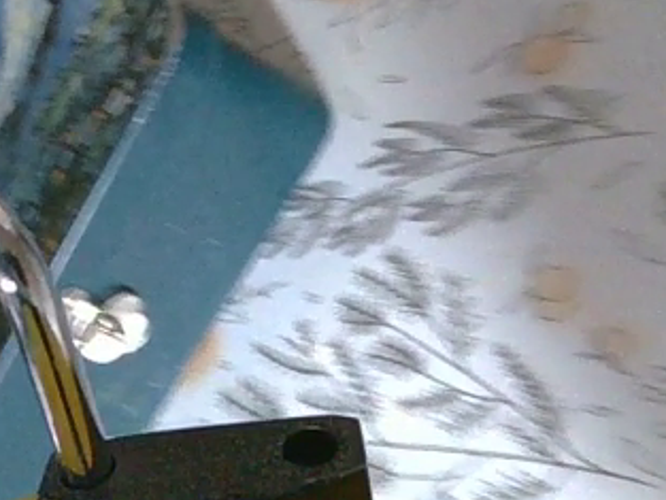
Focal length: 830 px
Prompt: how much further is the spot at (132,330) than the spot at (654,337) from the cam
Don't use digits.
Response: three centimetres

Prompt: Let me know the depth of the spot at (658,92). Don't use digits.
Response: twenty-one centimetres

Prompt: i need the depth for the spot at (611,20)
Don't use digits.
Response: twenty-two centimetres

Prompt: The spot at (475,430): less than 10 centimetres from camera? (yes/no)
Response: no

Prompt: Tell me how far into the scene the spot at (552,396) sits, measured from the camera. Don't use digits.
Response: twenty-one centimetres

